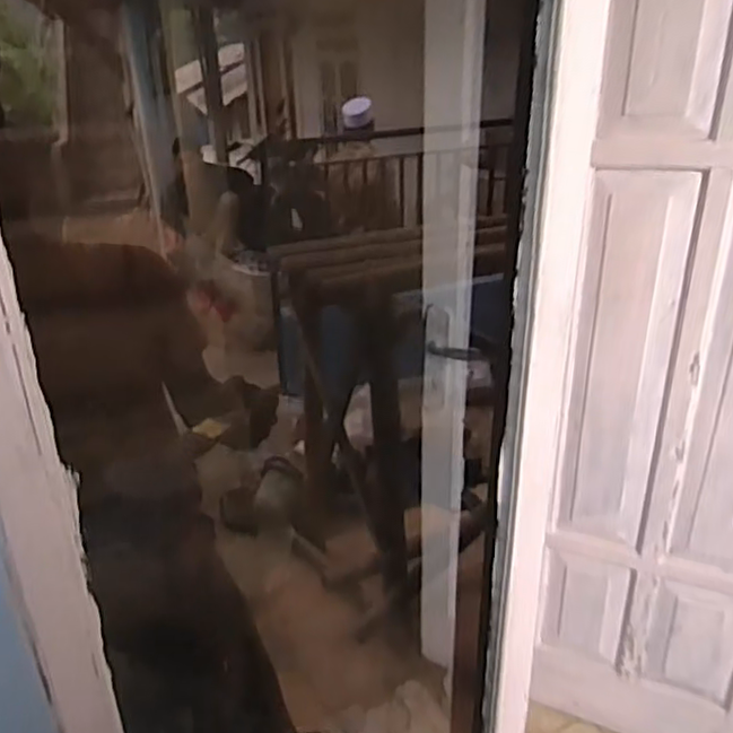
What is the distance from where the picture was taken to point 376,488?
2024mm

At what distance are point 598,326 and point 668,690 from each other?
0.885 metres

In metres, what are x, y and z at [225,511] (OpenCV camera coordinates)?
(-0.438, 0.447, 2.199)

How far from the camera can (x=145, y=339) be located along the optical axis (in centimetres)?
203.0

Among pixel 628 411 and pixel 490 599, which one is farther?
pixel 628 411

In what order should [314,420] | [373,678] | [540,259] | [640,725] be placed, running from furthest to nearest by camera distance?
[314,420] > [373,678] > [640,725] > [540,259]

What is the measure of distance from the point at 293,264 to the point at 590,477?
2.920ft

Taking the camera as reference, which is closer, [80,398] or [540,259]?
[540,259]

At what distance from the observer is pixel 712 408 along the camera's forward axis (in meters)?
1.363

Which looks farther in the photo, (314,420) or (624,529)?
(314,420)

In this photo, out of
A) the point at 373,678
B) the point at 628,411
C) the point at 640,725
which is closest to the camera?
the point at 628,411

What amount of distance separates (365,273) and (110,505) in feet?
3.332

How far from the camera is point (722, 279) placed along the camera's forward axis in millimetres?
1274

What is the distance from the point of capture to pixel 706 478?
141.5cm

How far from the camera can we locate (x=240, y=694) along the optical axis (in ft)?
6.387

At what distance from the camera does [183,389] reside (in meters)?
2.054

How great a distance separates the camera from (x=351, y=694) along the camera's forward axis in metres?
2.060

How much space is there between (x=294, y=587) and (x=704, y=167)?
155.7 centimetres

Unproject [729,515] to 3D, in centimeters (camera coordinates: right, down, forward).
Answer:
(68.8, 28.6, 142.2)

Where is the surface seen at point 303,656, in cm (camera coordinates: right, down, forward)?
(-19.0, 86.9, 212.2)

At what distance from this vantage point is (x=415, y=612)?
2004 millimetres

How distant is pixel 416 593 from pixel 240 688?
1.821 ft

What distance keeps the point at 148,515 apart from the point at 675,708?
1.422 metres
